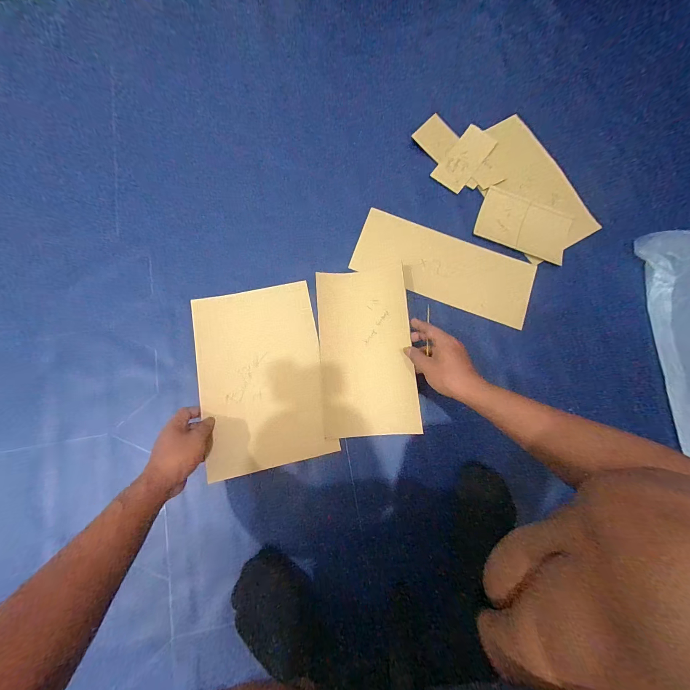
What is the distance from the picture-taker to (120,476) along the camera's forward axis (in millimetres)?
494

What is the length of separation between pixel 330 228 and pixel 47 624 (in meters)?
0.690

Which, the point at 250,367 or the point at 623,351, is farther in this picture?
the point at 623,351

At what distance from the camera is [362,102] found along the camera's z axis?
25.56 inches

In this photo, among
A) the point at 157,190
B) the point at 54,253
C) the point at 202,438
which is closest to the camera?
the point at 202,438

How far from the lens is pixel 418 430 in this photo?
1.592 ft

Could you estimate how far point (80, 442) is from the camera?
49.0 cm

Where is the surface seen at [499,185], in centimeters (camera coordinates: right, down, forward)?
(31.4, -32.3, 61.6)

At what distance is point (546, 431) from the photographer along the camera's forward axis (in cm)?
34.7

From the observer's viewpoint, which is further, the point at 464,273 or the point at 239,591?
the point at 464,273

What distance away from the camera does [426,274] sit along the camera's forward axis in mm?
588

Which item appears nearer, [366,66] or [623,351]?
[623,351]

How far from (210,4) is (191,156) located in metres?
0.360

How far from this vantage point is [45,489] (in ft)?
1.603

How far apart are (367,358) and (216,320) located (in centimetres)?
27.2

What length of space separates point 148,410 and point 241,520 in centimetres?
24.3

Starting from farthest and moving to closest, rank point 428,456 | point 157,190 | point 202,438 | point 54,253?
point 157,190, point 54,253, point 428,456, point 202,438

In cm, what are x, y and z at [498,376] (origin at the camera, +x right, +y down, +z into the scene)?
(27.9, 5.8, 55.2)

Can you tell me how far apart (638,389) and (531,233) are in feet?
1.155

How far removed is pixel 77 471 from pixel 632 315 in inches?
40.76

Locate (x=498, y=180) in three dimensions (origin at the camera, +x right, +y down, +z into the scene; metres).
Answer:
(0.311, -0.333, 0.616)

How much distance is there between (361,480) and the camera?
0.506m

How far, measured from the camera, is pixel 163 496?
14.33 inches
